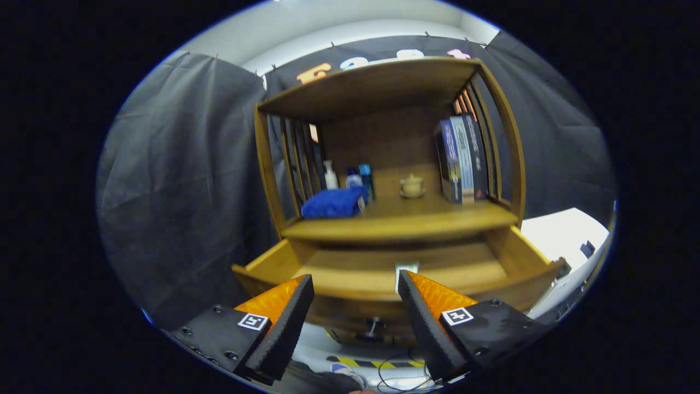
> From the camera's point of view, which is nearer: the folded blue cloth seen at (334, 203) or the wooden drawer seen at (262, 262)?
the wooden drawer
> Depth estimate for the shelf board seen at (377, 87), please. No need to be exact.
39 cm
> Identify whichever of point (405, 196) and point (308, 91) lies farther from the camera.
point (405, 196)
